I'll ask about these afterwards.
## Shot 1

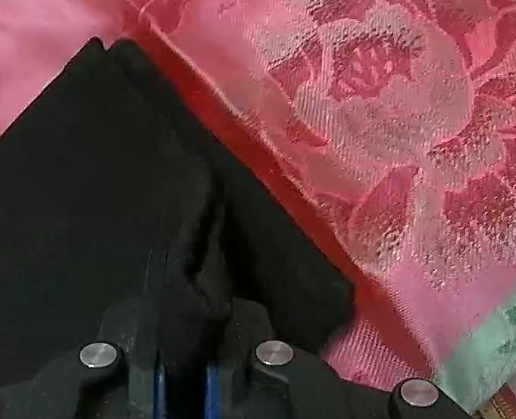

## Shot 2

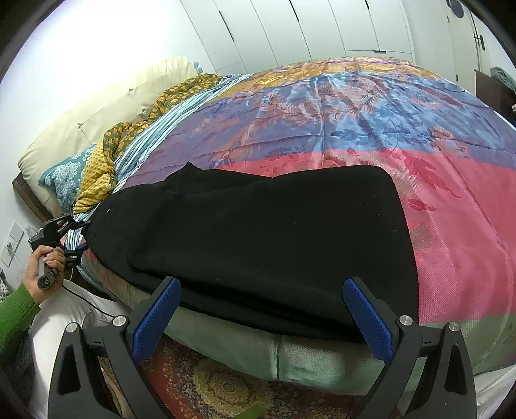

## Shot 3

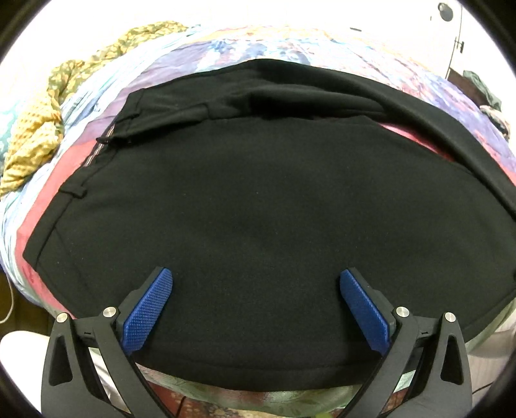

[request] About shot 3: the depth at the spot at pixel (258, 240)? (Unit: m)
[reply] 0.11 meters
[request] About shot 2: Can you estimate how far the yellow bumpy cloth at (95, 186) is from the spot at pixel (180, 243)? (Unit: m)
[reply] 0.65 meters
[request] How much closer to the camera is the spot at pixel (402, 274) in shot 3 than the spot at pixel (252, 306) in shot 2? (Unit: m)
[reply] 0.05 meters
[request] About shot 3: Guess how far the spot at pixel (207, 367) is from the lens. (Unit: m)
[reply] 0.07 meters
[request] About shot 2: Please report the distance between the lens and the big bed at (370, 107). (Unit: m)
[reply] 0.33 meters
